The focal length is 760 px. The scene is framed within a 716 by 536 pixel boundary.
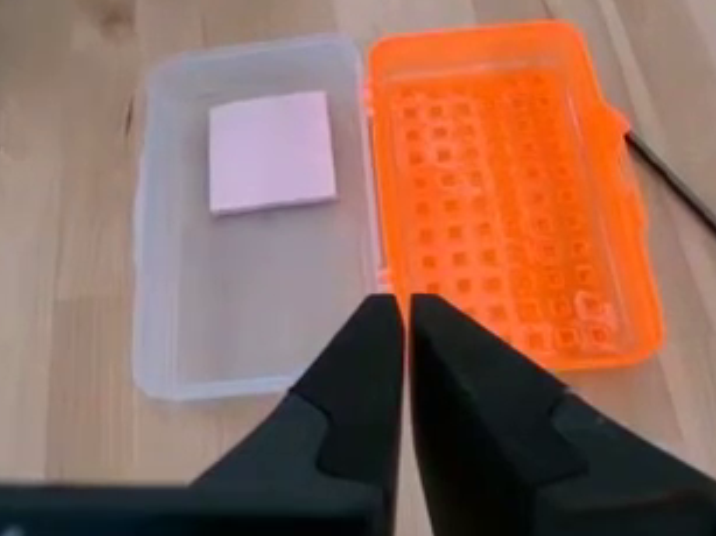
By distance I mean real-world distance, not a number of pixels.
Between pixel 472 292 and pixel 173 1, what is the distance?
0.996 ft

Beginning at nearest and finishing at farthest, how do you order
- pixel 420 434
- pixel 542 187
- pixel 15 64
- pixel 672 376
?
1. pixel 420 434
2. pixel 672 376
3. pixel 542 187
4. pixel 15 64

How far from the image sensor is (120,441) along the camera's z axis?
1.329 ft

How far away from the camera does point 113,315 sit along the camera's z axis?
17.09 inches

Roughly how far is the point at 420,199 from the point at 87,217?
0.672ft

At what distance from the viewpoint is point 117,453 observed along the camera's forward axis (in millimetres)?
403

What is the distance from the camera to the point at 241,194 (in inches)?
17.90

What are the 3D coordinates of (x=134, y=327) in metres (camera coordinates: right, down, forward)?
(-0.128, 0.034, 0.431)

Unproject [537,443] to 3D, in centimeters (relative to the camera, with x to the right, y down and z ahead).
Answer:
(1.5, 1.5, 6.7)

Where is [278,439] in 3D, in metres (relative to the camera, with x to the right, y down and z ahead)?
(-0.007, 0.015, 0.067)

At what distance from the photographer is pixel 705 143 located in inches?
18.28

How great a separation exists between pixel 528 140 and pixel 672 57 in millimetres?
119

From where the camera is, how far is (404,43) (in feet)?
1.543

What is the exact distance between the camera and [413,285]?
0.430 m

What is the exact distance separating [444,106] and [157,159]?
185mm

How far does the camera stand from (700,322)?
0.420 m

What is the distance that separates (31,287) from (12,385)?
0.059m

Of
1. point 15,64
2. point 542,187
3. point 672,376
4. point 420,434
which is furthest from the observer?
point 15,64

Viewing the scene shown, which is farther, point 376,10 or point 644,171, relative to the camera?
point 376,10

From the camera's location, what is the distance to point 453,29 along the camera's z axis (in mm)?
469

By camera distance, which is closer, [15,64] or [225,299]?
[225,299]

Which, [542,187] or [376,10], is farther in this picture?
[376,10]

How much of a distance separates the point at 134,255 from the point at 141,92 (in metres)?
0.123
